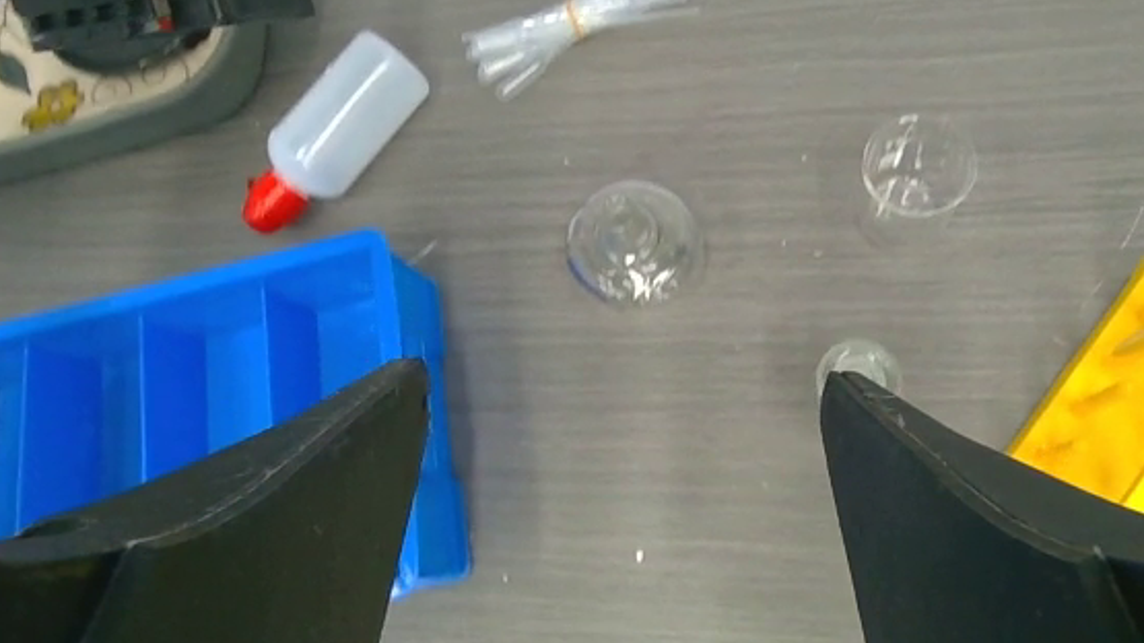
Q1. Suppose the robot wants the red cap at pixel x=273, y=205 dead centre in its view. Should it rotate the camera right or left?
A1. left

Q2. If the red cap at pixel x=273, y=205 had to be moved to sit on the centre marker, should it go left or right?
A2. right

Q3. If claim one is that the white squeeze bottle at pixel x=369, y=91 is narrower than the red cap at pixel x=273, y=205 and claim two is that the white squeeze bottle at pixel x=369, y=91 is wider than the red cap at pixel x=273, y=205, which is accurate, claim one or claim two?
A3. claim two

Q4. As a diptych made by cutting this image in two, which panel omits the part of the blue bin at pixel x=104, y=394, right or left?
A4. right

